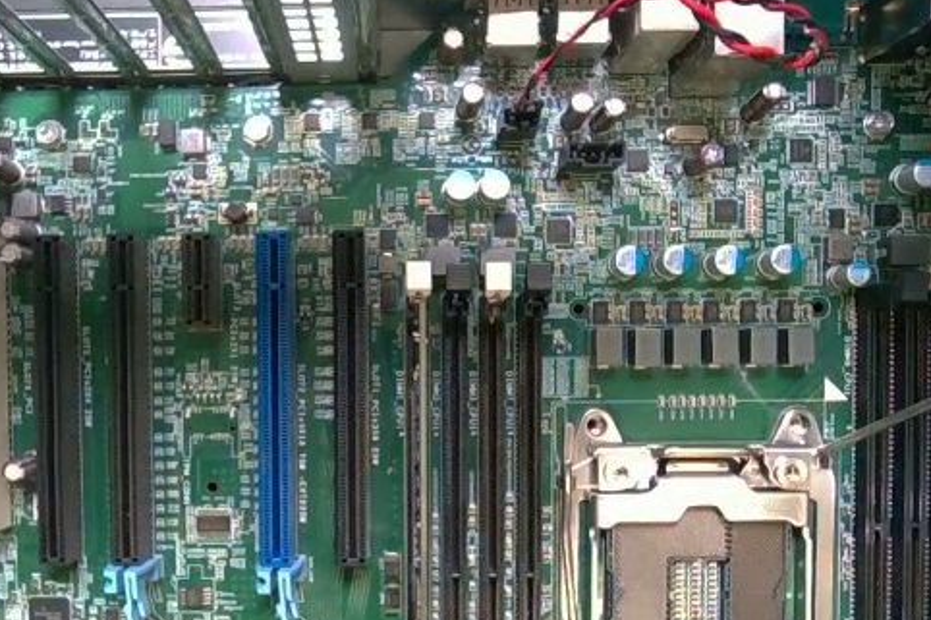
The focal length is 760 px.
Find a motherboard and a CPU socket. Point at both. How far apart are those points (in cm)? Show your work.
Motherboard: pixel (275, 387), depth ≈ 20.8 cm
CPU socket: pixel (696, 547), depth ≈ 21.0 cm
Gap across the image ≈ 12.4 cm
Depth gap = 21.0 - 20.8 = 0.2 cm
Straight-line distance = √(gap across the image² + depth gap²) = √(12.4² + 0.2²) = 12.4 cm
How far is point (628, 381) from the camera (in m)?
0.212
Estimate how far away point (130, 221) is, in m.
0.213
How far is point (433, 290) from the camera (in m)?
0.210
